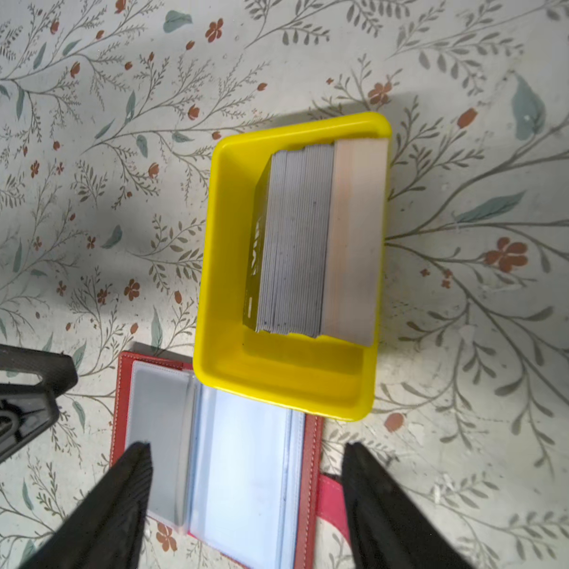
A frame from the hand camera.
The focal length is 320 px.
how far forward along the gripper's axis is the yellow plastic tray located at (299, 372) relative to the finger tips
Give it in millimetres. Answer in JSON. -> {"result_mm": 76}
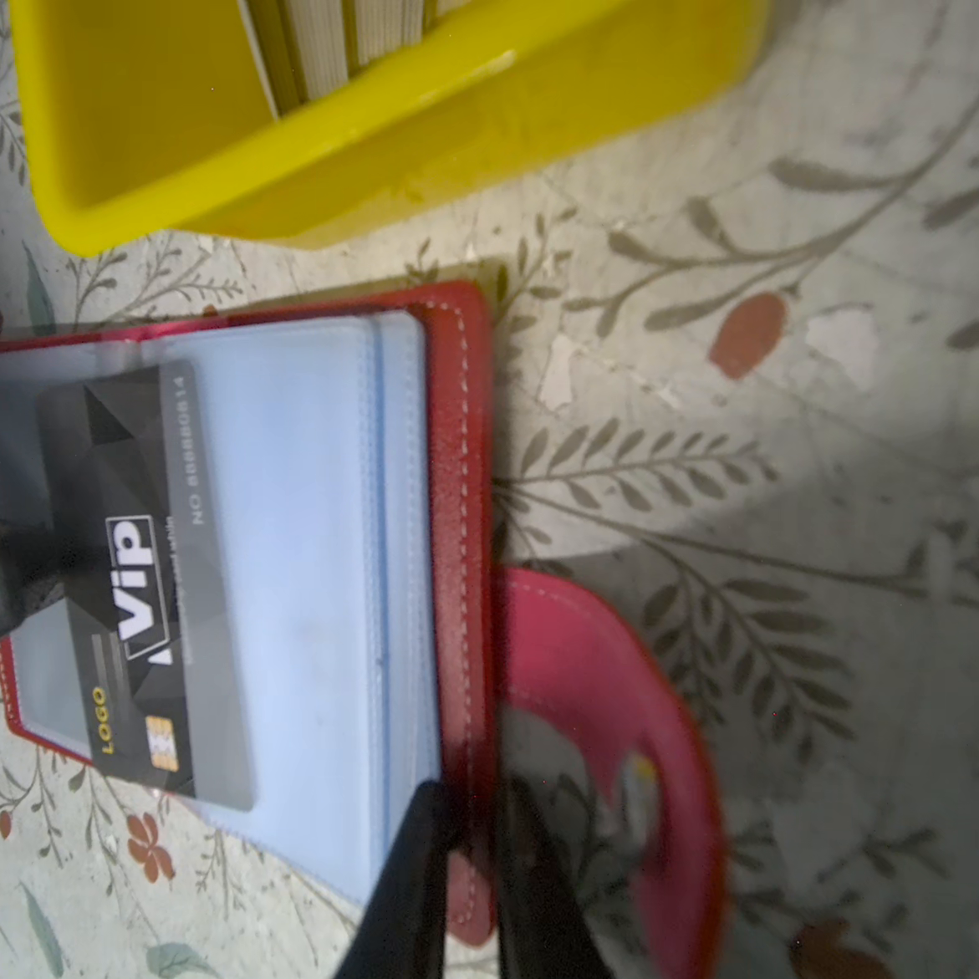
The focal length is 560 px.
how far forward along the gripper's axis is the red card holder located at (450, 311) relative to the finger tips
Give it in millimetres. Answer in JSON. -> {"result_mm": 24}
